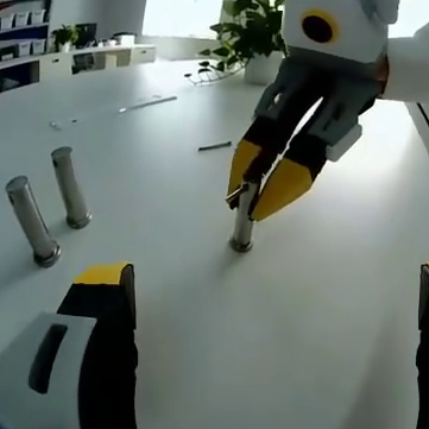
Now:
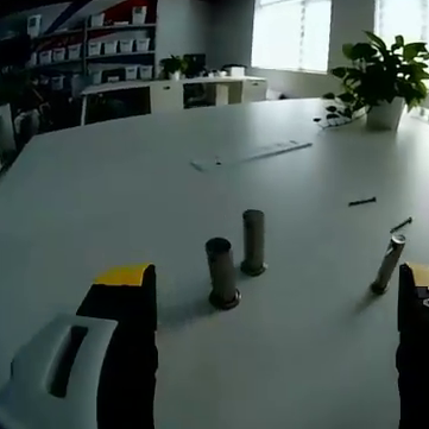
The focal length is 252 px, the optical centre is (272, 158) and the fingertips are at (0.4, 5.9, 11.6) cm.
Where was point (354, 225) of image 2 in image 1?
[200, 170]
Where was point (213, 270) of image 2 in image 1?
[22, 223]
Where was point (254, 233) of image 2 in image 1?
[63, 175]
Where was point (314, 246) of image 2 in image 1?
[147, 194]
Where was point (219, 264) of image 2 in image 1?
[24, 214]
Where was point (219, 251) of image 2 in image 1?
[22, 201]
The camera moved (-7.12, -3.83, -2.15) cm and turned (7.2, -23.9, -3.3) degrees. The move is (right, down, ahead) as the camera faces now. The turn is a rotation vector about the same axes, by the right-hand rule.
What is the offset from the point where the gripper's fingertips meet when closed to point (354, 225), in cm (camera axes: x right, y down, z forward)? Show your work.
Same point in image 1: (200, 170)
Lens distortion: too large to triangulate
Depth by eye ≈ 30.6 cm
Right of the camera ≈ 10.7 cm
Down from the camera ≈ 8.7 cm
From the fingertips = (right, down, depth) − fingertips = (10.7, 8.7, 30.6) − (0.4, 5.9, 11.6) = (10.3, 2.8, 19.0) cm
Would the fingertips close on that exact spot? no
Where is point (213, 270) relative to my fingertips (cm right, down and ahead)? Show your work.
Same point in image 1: (22, 223)
Lens distortion: too large to triangulate
Depth by eye ≈ 16.9 cm
Right of the camera ≈ -4.3 cm
Down from the camera ≈ 8.3 cm
From the fingertips = (right, down, depth) − fingertips = (-4.3, 8.3, 16.9) − (0.4, 5.9, 11.6) = (-4.7, 2.4, 5.3) cm
Would the fingertips close on that exact spot? no
